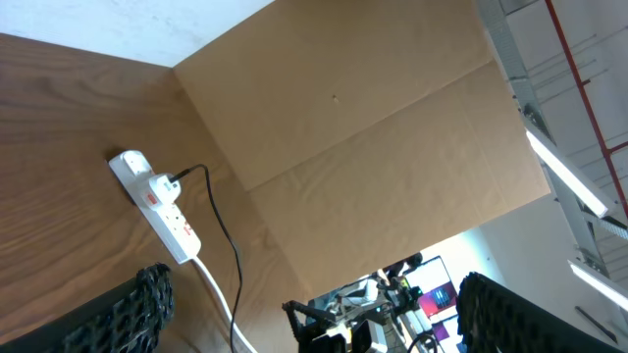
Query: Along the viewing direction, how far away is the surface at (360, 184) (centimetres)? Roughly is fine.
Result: 92
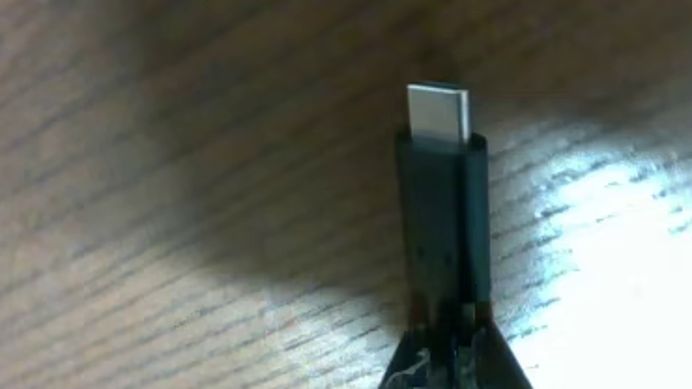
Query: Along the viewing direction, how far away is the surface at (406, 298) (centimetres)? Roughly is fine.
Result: 9
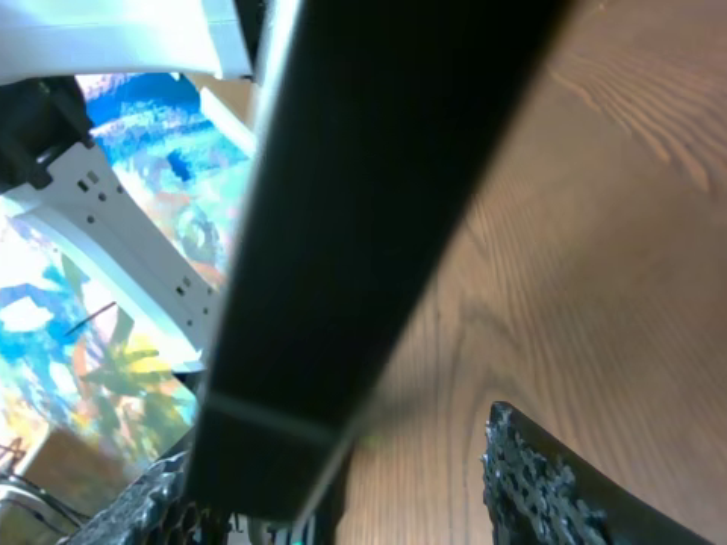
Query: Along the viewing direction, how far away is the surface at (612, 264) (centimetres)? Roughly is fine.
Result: 41
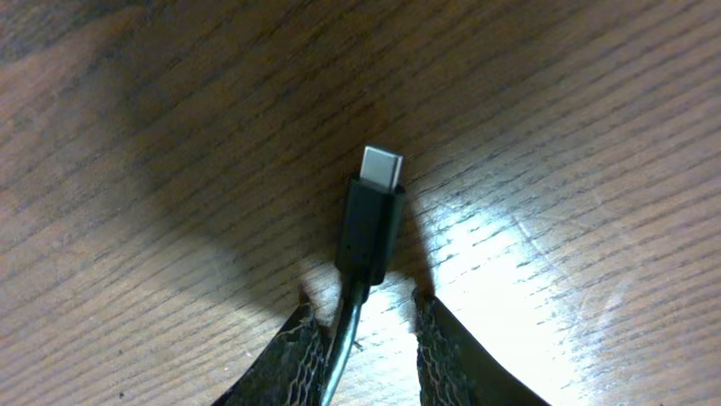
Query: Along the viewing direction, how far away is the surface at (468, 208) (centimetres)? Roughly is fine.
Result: 8
